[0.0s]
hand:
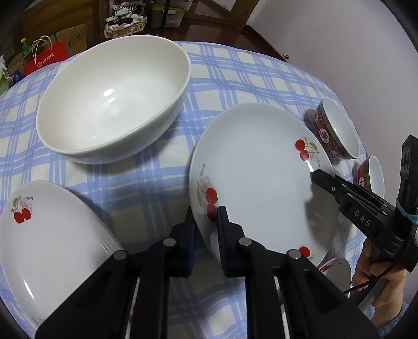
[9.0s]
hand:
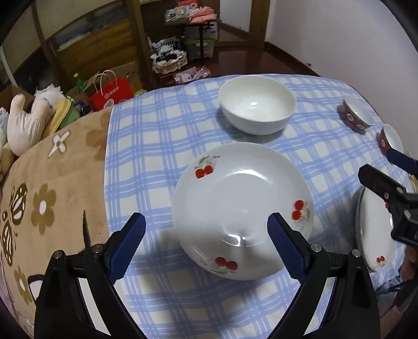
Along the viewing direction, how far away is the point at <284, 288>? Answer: 16 centimetres.
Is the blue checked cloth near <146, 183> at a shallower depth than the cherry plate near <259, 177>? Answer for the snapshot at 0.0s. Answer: Yes.
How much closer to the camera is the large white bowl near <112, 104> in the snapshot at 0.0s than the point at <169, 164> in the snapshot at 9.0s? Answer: 11 centimetres.
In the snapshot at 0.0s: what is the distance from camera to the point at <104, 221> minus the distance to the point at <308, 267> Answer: 6 centimetres.
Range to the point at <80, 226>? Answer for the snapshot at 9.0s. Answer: 20 centimetres.
